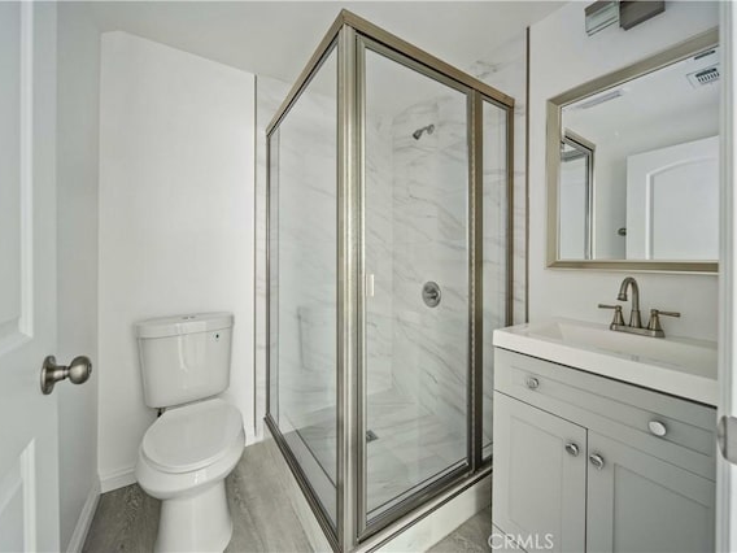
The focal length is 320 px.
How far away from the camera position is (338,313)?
117cm

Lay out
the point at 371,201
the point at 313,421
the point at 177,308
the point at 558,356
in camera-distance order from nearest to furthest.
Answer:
the point at 558,356 → the point at 371,201 → the point at 313,421 → the point at 177,308

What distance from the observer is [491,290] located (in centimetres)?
164

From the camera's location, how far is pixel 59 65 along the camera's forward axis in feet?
3.99

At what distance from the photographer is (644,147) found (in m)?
1.24

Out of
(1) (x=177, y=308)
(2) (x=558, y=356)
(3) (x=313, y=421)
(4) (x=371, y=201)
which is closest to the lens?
(2) (x=558, y=356)

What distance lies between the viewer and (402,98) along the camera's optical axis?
58.0 inches

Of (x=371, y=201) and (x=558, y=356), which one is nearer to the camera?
(x=558, y=356)

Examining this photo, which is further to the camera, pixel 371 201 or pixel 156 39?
pixel 156 39

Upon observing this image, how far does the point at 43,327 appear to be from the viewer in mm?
604

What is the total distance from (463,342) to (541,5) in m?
1.61

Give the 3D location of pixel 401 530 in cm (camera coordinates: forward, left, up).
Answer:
(121, -13, -96)

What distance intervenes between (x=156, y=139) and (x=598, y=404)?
2252 millimetres

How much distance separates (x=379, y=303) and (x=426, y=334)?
452 mm

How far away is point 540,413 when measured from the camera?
1068mm

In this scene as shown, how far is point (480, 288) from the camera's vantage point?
156cm

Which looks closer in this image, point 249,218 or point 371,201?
point 371,201

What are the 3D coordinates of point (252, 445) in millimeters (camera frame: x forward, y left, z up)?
(2002, 716, -1049)

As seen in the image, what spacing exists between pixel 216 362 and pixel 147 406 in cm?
41

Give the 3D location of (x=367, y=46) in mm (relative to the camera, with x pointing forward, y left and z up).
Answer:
(1153, 0, 828)

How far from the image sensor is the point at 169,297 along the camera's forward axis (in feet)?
5.79

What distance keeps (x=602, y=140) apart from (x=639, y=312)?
29.1 inches

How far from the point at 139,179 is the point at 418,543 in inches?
83.6
